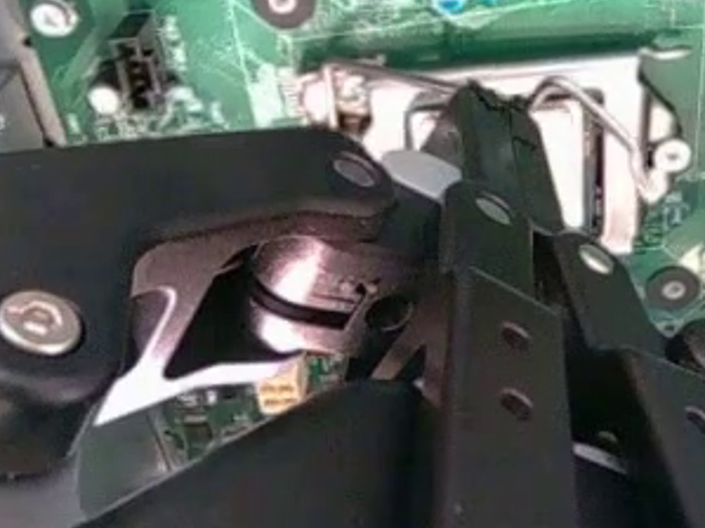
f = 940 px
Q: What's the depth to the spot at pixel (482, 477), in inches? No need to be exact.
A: About 3 inches.
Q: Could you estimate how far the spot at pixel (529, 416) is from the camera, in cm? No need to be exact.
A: Somewhere near 8 centimeters.
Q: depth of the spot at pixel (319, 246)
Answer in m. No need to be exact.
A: The depth is 0.11 meters.
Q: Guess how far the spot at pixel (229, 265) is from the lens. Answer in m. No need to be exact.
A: It's 0.11 meters away.
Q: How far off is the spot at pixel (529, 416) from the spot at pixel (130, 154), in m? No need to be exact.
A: Roughly 0.05 meters.
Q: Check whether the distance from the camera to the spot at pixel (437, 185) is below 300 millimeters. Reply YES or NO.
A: YES.
